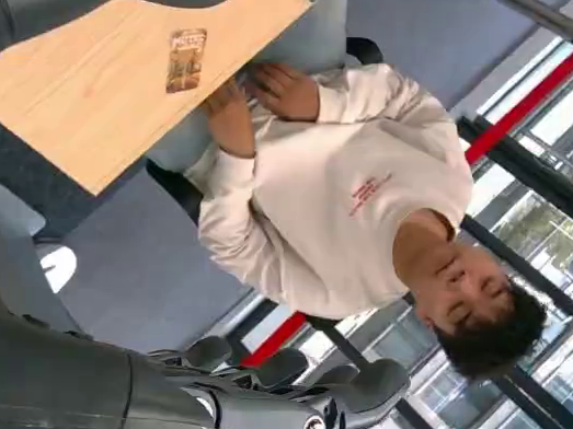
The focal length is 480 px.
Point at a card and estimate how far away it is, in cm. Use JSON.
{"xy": [187, 41], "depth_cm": 60.0}
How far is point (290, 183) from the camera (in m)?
1.024
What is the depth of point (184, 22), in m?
0.576
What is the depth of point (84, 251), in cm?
189.9
